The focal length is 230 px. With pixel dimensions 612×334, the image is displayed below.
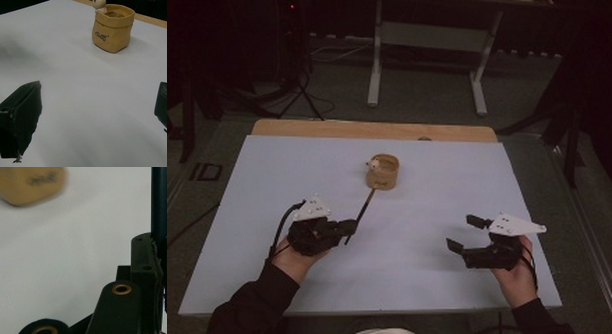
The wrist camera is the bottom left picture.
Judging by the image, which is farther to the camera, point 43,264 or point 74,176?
point 74,176

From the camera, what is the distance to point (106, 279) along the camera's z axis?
8.70 inches

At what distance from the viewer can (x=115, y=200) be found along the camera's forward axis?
294 mm

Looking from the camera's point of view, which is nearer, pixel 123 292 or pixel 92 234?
pixel 123 292

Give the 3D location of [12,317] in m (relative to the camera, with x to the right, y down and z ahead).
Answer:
(-0.054, 0.052, 0.198)

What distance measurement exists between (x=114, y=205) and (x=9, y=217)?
11.8 centimetres

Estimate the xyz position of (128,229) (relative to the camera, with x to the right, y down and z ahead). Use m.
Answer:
(0.052, -0.025, 0.263)

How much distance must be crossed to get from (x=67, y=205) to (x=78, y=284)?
0.353 feet

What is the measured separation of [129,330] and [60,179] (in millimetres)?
247

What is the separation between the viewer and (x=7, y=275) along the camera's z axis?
0.222 metres

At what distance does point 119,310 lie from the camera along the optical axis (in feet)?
0.206

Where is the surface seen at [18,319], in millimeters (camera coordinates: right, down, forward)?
(-49, 54, 197)

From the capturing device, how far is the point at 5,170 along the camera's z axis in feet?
0.805

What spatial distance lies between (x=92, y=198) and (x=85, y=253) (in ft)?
0.290

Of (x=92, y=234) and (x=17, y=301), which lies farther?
(x=92, y=234)

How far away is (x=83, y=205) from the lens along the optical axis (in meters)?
0.284

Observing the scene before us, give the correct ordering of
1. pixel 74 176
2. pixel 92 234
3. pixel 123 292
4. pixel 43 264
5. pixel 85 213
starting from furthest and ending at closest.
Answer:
1. pixel 74 176
2. pixel 85 213
3. pixel 92 234
4. pixel 43 264
5. pixel 123 292

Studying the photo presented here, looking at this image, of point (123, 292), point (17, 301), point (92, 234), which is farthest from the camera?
point (92, 234)

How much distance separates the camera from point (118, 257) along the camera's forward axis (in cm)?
23.7

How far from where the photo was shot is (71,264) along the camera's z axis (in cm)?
23.1

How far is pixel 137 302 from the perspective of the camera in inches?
2.53

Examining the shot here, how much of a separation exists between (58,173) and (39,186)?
26 millimetres

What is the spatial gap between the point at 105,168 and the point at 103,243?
14.5 centimetres
